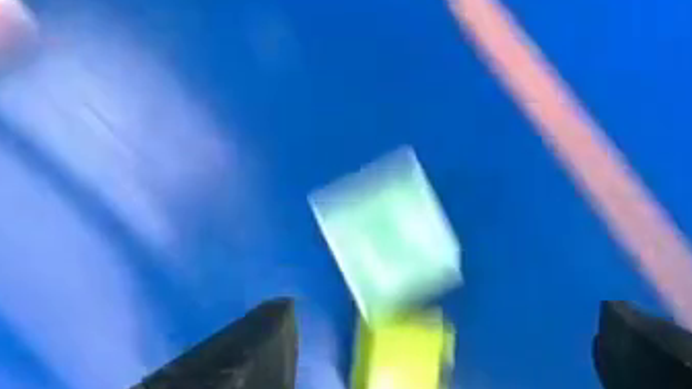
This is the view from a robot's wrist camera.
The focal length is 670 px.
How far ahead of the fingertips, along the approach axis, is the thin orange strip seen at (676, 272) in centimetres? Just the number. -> 11.5
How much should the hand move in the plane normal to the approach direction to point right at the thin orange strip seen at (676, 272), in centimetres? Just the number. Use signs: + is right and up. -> (9.0, -4.6)
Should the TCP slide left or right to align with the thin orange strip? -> right
